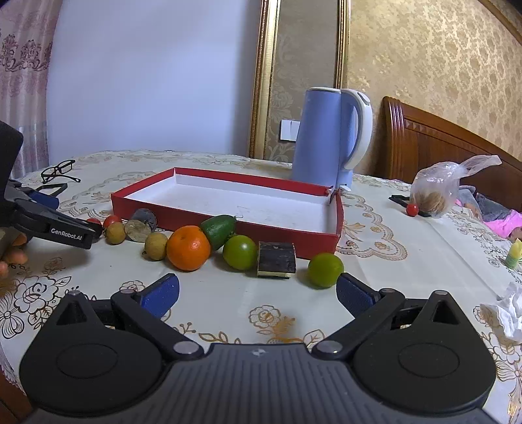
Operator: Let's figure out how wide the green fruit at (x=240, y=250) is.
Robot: 3.2 centimetres
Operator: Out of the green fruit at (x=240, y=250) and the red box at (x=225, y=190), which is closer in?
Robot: the green fruit
